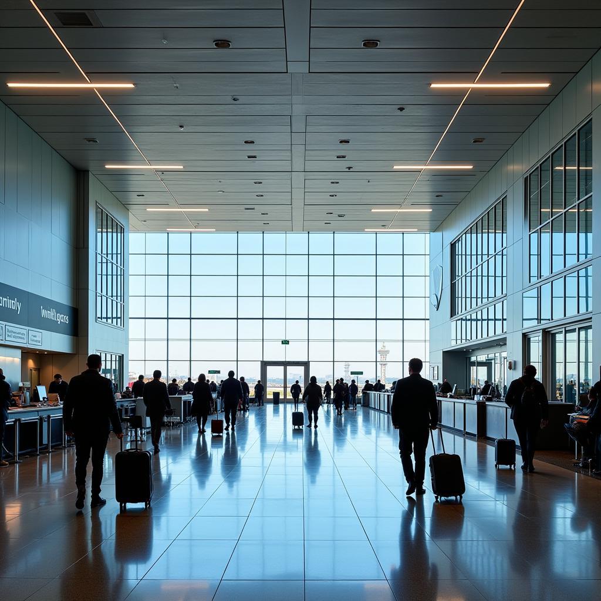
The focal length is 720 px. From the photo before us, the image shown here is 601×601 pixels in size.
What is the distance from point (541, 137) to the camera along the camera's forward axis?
703 inches

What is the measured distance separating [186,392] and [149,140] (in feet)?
41.2

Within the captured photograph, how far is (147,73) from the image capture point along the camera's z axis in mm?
15047

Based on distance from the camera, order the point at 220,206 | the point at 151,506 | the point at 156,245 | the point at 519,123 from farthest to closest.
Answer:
the point at 156,245 > the point at 220,206 > the point at 519,123 > the point at 151,506

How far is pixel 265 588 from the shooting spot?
4949 millimetres

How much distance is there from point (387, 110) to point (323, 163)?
5.01 metres

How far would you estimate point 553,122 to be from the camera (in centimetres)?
1692

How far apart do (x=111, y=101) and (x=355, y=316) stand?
25.1m

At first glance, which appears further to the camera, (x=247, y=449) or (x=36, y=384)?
(x=36, y=384)

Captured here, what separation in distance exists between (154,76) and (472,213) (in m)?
14.2

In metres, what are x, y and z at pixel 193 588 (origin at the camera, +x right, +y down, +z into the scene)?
(-0.73, 1.97, 4.94)

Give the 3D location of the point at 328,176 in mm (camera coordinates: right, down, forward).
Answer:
(934, -4072, 23688)

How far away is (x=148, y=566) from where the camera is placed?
5504 mm

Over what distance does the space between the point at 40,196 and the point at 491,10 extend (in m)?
12.7

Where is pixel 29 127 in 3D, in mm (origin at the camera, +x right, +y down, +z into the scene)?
(-7045, -4511, 18781)

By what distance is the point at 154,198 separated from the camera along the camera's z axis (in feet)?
89.4

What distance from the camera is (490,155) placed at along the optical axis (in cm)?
2153

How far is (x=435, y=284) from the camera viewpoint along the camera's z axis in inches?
1319

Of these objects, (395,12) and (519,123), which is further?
(519,123)

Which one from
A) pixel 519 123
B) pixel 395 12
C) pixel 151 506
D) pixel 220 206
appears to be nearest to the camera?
pixel 151 506

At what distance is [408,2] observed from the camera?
1195 cm

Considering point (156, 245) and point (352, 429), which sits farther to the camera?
point (156, 245)

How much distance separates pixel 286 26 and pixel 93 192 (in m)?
13.0
